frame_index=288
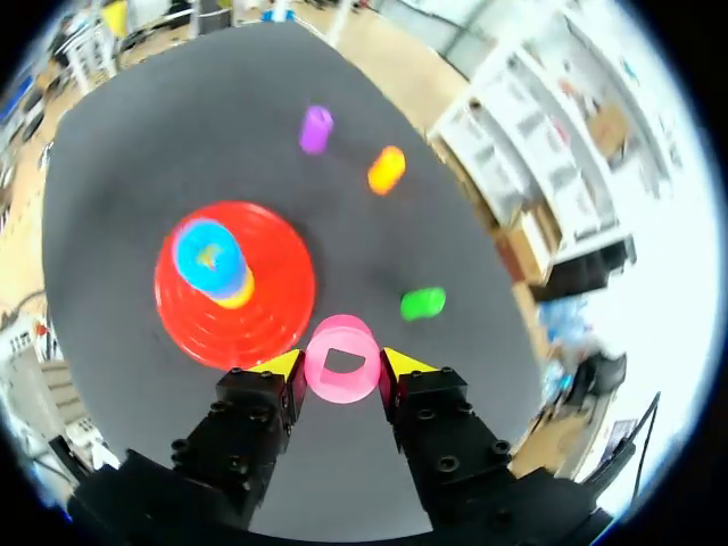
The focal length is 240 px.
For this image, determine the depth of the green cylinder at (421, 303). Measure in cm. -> 25.5 centimeters.
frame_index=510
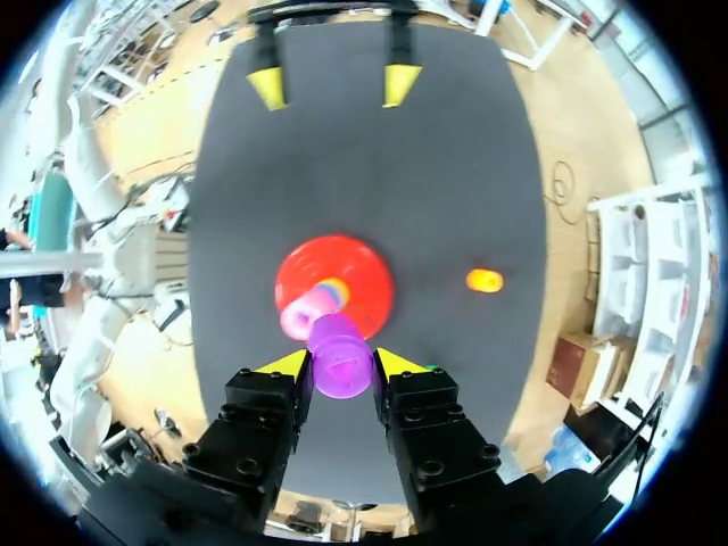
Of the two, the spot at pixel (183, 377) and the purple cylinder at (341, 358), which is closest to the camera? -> The purple cylinder at (341, 358).
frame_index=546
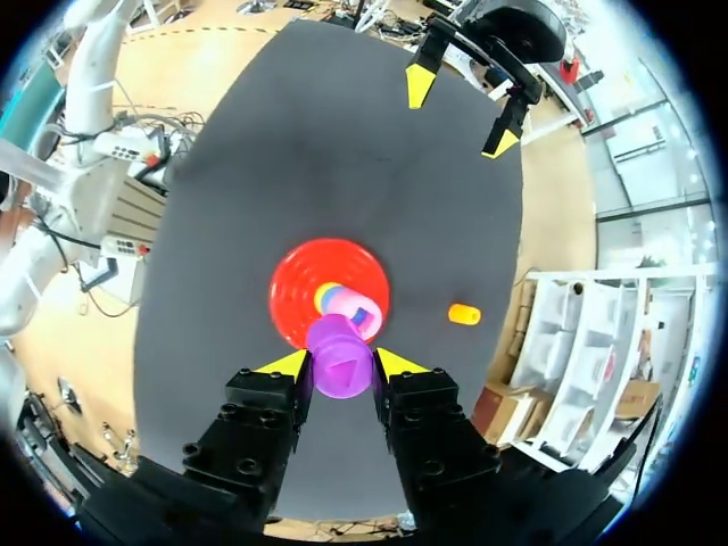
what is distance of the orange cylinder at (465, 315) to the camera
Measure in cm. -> 36.3 centimeters.
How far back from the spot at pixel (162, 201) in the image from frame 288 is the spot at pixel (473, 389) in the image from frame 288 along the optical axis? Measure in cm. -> 8.1 centimeters.
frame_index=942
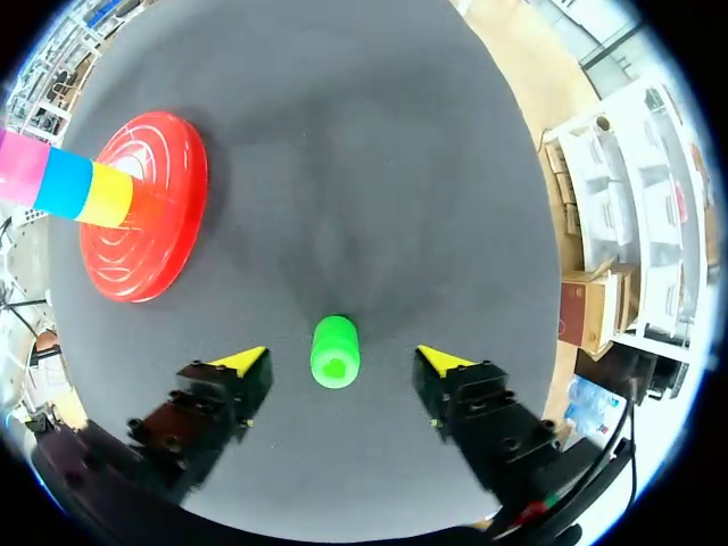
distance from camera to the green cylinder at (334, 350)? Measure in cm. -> 10.8 centimeters.
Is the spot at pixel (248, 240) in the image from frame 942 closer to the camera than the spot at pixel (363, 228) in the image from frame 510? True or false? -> True.
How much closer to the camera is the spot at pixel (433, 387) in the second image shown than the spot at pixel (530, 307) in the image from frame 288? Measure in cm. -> 145.6 centimeters.
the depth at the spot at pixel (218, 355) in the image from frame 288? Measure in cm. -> 19.0 centimeters.
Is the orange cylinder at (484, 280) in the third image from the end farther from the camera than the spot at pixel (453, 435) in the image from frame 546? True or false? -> True.
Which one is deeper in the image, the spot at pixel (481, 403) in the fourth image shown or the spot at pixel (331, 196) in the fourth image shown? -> The spot at pixel (331, 196) in the fourth image shown.
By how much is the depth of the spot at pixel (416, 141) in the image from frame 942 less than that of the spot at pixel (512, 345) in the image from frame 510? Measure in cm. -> 18.0 centimeters.
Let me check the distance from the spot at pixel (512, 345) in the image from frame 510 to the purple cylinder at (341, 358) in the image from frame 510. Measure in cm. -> 37.4 centimeters.
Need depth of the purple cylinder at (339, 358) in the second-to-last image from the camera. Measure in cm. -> 10.8 centimeters.
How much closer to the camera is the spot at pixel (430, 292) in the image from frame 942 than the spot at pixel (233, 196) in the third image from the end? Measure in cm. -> 21.7 centimeters.
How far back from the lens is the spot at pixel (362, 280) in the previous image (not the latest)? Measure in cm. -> 32.9 centimeters.
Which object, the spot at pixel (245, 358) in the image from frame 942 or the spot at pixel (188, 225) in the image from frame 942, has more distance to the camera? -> The spot at pixel (188, 225) in the image from frame 942.
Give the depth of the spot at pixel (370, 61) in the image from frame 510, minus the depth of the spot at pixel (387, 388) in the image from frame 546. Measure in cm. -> 24.7 centimeters.
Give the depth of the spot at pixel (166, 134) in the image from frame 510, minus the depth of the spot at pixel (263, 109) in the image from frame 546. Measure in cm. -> 93.0 centimeters.
